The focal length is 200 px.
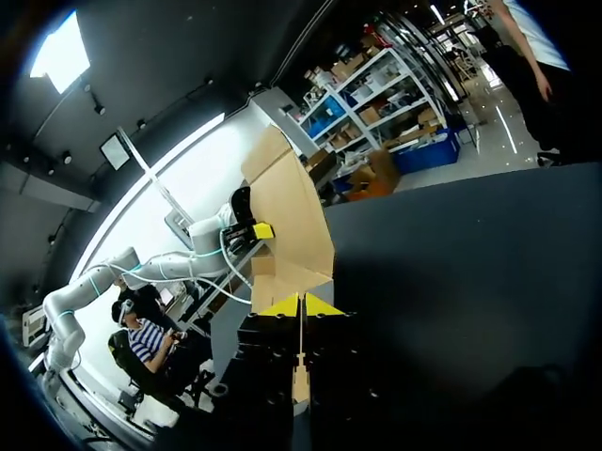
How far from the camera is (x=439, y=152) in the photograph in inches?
64.61

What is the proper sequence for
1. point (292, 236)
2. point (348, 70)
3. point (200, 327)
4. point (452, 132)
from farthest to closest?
point (348, 70) > point (452, 132) > point (200, 327) > point (292, 236)

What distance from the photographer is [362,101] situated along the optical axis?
221.0 centimetres

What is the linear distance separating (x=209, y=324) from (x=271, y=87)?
4.220 m

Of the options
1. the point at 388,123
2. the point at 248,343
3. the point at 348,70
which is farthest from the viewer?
the point at 388,123

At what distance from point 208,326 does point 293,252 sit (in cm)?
161.2

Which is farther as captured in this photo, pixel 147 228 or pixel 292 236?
pixel 147 228

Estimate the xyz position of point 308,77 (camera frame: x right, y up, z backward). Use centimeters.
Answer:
(8.1, 251.6, -267.0)

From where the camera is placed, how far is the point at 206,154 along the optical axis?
3.101 m

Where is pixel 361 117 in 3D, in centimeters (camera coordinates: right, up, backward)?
(83.5, 154.7, -244.9)

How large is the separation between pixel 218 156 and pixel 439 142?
337.9 centimetres

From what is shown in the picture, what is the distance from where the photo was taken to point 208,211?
3.093 metres

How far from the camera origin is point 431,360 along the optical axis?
150 mm

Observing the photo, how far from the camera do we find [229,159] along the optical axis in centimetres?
326.2

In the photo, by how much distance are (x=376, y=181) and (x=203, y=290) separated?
1.997 meters

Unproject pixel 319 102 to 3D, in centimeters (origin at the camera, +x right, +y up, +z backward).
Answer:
(25.4, 194.9, -269.9)

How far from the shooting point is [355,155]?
304.0 centimetres

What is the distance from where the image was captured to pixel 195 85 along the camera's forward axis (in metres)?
2.499

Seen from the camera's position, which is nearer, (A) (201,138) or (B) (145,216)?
(B) (145,216)

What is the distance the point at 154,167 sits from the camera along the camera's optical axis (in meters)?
2.411

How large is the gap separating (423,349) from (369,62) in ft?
8.560

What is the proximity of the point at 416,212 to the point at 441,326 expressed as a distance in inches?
10.56

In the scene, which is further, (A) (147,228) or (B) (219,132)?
(B) (219,132)
